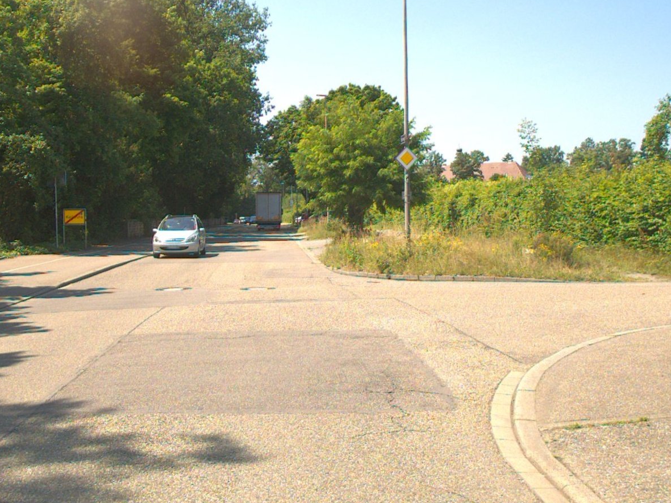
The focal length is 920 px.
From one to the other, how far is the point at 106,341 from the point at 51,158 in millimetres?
26121

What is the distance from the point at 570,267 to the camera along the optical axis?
20503mm

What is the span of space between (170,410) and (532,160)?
1626 cm

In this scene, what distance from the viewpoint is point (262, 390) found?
780 cm

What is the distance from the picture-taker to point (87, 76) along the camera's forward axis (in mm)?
41003

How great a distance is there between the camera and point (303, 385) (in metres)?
7.99

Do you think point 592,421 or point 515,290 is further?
point 515,290

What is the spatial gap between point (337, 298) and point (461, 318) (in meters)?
3.95

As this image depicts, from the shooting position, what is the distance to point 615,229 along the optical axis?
23.5 metres

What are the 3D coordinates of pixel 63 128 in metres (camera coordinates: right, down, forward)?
(-12.15, -5.22, 40.25)

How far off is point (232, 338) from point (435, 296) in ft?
19.9

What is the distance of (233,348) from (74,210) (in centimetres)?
3764

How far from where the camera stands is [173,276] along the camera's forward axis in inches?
965

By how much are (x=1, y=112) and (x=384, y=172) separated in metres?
16.5

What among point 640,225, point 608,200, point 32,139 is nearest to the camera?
point 640,225

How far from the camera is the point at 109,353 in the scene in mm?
10129

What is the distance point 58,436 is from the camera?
624 centimetres

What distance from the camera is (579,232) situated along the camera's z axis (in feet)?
82.7

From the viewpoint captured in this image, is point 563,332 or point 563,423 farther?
point 563,332

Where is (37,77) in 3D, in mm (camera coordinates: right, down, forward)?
(-13148, -7337, 39716)

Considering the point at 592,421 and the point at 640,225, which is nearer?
the point at 592,421

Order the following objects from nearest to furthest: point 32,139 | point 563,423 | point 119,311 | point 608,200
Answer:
1. point 563,423
2. point 119,311
3. point 608,200
4. point 32,139

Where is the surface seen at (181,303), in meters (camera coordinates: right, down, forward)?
(-2.74, 0.89, 16.23)
